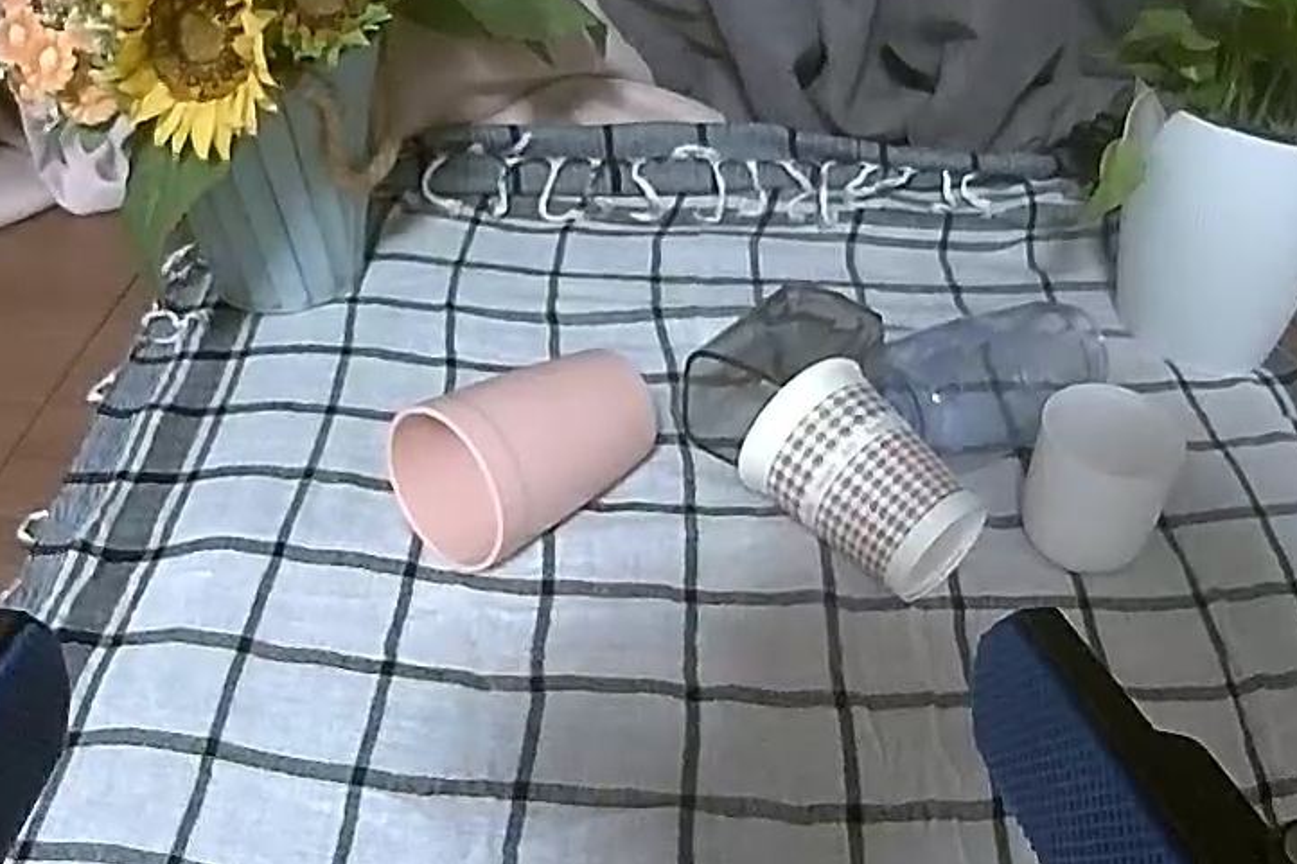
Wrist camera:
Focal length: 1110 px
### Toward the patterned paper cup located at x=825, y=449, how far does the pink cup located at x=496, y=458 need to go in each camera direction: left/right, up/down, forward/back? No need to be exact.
13 centimetres to the right / 0 centimetres up / 1 centimetre forward.

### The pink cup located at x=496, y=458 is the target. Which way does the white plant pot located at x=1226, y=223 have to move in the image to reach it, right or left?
Left.

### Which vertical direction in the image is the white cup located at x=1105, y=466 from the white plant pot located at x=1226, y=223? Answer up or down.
Down.

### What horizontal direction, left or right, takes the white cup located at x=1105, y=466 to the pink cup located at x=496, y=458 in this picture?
Left.

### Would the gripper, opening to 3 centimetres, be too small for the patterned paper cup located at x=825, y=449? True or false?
True.

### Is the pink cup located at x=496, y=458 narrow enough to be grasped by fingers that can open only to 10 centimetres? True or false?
True.

